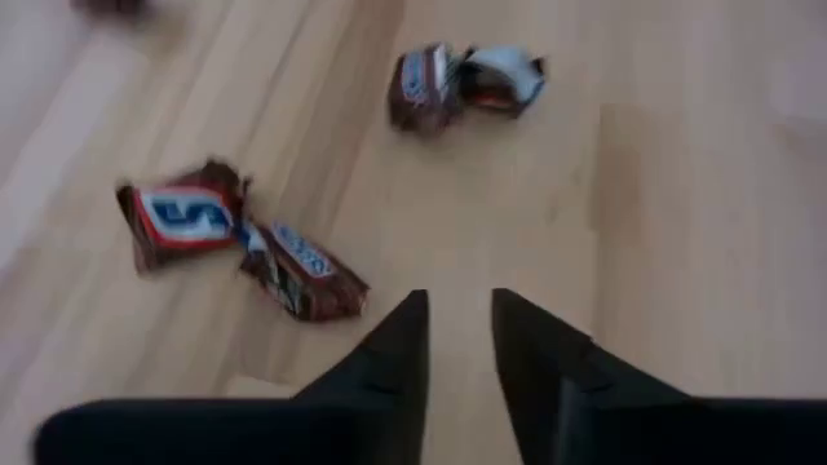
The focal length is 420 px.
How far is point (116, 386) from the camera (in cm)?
14.9
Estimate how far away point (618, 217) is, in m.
0.191
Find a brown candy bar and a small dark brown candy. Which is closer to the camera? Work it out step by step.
Brown candy bar: at (423, 98), depth ≈ 18.0 cm
Small dark brown candy: at (319, 291), depth ≈ 15.4 cm
Compare the depths: 15.4 < 18.0
Answer: small dark brown candy
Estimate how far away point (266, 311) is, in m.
0.163
